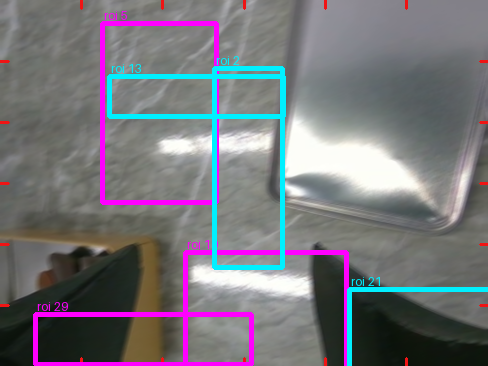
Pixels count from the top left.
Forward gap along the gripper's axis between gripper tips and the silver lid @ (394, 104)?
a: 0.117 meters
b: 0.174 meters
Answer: a: 0.117 meters
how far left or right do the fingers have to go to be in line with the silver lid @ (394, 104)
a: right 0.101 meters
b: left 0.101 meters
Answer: a: right 0.101 meters
